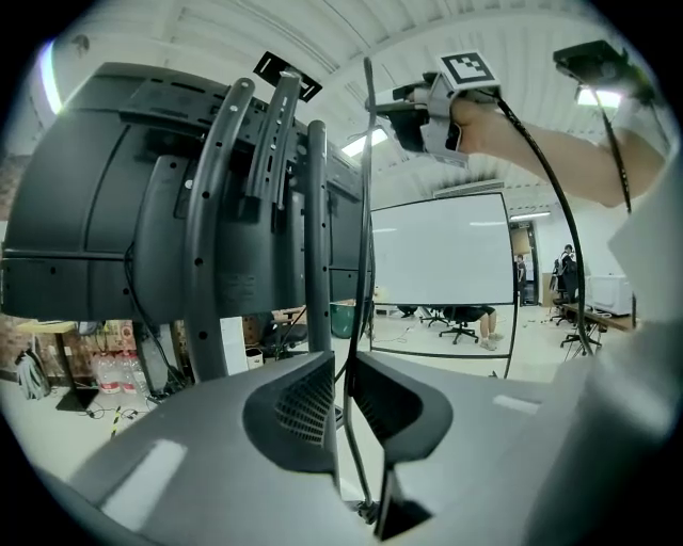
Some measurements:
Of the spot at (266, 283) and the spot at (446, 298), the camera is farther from the spot at (446, 298).
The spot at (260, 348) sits 183.0 cm from the camera.
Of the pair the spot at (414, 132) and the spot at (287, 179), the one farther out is the spot at (287, 179).
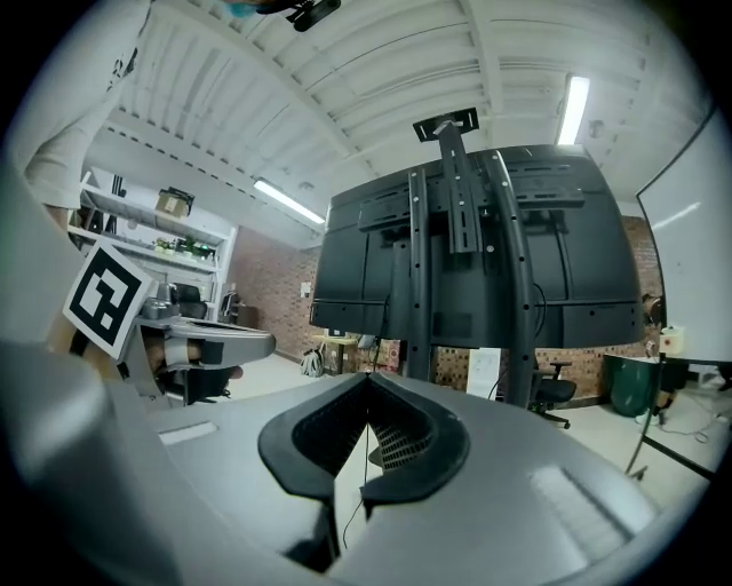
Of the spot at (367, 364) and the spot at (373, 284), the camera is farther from the spot at (367, 364).
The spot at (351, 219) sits 71.3 cm from the camera.
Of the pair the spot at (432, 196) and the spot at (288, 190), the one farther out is the spot at (288, 190).
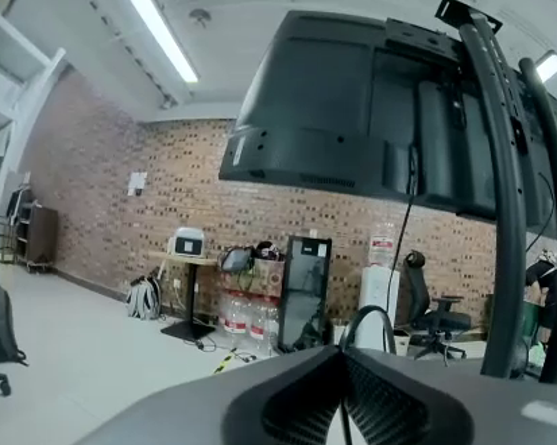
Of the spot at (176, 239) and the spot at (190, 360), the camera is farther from the spot at (176, 239).
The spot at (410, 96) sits 38.5 cm from the camera.
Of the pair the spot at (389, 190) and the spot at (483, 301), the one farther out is the spot at (483, 301).
